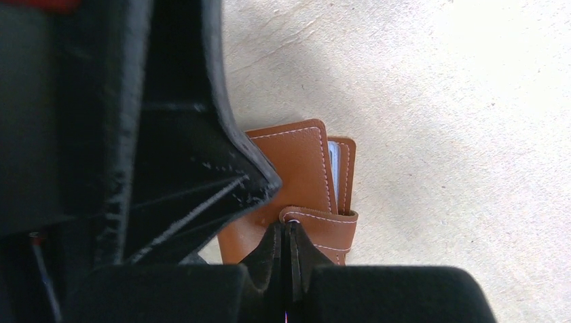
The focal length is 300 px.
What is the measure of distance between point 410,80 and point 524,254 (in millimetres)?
115

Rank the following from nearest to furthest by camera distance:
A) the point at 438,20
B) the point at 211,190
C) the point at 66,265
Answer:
the point at 66,265, the point at 211,190, the point at 438,20

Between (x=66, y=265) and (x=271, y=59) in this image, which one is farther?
(x=271, y=59)

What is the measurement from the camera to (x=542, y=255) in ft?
0.498

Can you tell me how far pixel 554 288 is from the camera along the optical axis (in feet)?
0.519

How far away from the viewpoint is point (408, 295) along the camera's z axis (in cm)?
3.2

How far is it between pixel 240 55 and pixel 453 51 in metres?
0.091

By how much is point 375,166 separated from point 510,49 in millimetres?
74

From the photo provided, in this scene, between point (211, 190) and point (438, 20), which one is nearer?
point (211, 190)

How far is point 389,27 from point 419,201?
0.084 m

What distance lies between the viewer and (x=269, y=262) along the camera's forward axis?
8.8cm

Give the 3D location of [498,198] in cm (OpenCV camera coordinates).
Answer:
(10.6, 1.8, 14.3)

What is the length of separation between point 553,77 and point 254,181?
0.133 m

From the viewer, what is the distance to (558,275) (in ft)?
0.508

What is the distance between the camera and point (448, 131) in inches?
5.29

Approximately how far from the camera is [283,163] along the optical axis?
0.441 feet

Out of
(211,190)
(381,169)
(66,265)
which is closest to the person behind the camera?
(66,265)

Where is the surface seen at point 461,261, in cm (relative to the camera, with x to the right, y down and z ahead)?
(9.6, 5.5, 15.8)

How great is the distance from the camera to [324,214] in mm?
145

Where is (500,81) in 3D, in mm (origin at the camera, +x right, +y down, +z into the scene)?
(93, -35, 125)

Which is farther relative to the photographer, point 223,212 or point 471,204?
point 471,204

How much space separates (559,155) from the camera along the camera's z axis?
0.133 metres
